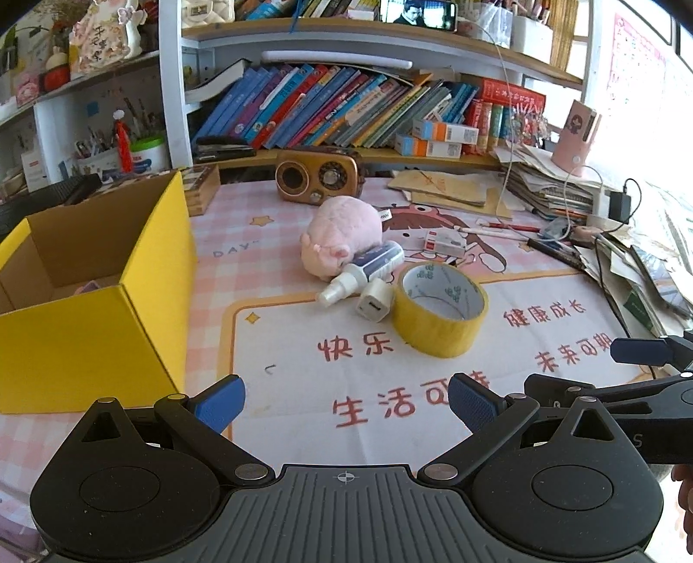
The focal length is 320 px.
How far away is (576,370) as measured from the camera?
0.865ft

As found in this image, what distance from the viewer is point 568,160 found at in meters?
0.524

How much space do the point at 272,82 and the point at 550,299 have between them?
0.636 m

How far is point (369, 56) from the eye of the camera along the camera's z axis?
0.520m

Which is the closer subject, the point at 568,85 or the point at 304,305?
the point at 304,305

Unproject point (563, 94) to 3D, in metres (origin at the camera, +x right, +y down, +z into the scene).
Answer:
(0.642, -0.613, 0.658)

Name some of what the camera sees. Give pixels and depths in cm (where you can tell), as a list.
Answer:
- white charger cube [375, 300]: 29.1 cm
- pink plush pig [340, 236]: 31.8 cm
- white spray bottle [361, 270]: 31.8 cm
- brown radio [318, 177]: 46.8 cm
- yellow tape roll [440, 313]
- open yellow cardboard box [93, 303]: 14.7 cm

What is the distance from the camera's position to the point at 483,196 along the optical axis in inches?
22.23

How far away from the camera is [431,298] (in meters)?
0.338

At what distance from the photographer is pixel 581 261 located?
1.332 ft

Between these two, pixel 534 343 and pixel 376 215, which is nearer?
pixel 534 343

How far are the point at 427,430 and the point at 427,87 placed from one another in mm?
697

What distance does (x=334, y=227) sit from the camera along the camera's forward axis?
318mm

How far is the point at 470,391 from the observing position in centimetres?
11.3

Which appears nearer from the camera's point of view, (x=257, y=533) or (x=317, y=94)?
(x=257, y=533)

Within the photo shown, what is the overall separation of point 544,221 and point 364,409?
521 mm

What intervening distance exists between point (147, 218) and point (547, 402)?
410mm

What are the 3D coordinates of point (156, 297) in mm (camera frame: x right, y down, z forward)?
(-137, -1, 203)
